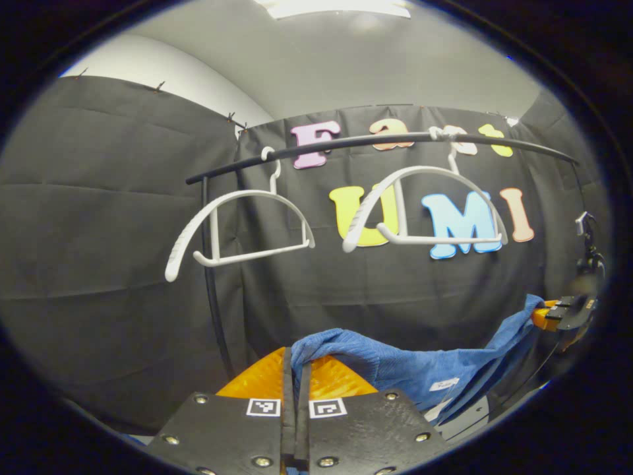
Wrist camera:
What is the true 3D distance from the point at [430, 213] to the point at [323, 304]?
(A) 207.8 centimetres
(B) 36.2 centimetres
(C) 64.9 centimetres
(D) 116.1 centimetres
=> C
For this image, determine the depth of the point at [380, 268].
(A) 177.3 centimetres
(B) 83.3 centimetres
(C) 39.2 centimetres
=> B
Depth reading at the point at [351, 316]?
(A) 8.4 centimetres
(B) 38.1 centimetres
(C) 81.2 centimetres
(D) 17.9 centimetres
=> C
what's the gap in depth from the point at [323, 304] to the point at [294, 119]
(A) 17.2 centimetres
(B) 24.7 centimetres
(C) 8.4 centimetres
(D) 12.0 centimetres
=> B
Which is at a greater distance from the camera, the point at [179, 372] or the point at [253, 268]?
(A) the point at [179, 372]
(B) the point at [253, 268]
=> B
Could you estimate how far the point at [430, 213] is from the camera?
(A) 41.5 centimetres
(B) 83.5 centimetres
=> B
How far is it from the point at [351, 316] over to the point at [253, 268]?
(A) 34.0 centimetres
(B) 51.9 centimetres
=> B
